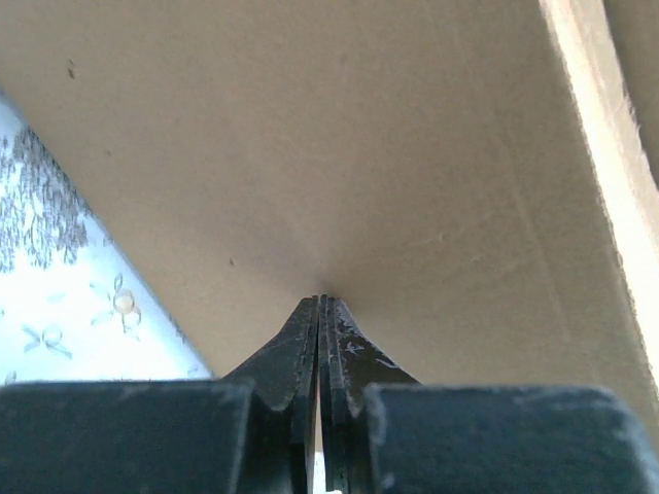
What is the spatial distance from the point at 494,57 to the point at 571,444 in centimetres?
6.7

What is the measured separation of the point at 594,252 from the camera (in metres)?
0.089

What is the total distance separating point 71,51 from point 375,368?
128 millimetres

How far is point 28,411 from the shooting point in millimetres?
32

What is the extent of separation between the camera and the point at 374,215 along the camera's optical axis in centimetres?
11.2

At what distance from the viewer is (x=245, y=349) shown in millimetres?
189

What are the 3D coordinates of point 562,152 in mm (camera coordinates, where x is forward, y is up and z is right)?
(81, 17, 43)

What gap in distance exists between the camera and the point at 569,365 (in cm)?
10.9

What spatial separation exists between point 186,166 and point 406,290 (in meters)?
0.076

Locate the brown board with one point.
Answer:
(355, 154)

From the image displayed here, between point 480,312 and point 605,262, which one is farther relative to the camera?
point 480,312

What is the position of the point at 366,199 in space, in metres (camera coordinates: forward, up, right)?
(0.110, 0.012, 0.009)

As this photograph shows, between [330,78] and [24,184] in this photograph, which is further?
[24,184]

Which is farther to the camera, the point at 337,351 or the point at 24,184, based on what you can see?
the point at 24,184

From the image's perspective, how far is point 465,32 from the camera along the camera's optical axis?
76 millimetres

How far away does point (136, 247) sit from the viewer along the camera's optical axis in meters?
0.188

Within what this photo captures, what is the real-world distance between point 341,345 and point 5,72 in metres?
0.156

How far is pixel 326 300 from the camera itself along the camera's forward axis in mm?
133
